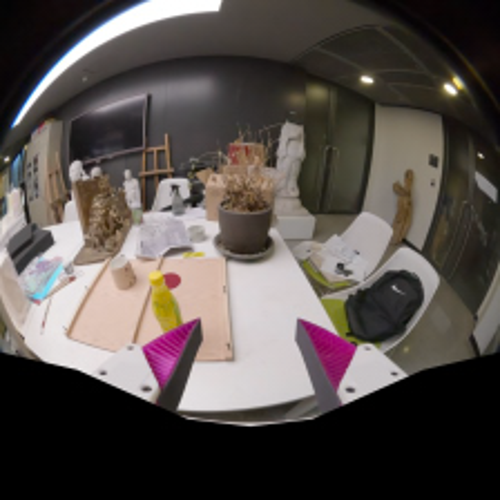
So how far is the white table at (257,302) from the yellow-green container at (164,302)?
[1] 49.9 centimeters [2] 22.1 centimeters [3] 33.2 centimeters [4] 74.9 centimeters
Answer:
[3] 33.2 centimeters
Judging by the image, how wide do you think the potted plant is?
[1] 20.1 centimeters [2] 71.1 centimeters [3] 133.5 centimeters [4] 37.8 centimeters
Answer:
[1] 20.1 centimeters
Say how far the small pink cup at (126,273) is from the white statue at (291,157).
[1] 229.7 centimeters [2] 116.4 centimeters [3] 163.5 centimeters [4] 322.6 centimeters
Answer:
[1] 229.7 centimeters
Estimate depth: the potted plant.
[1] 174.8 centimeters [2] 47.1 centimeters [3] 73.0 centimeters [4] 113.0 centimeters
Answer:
[3] 73.0 centimeters
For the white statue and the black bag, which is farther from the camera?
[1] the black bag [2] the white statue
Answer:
[2] the white statue
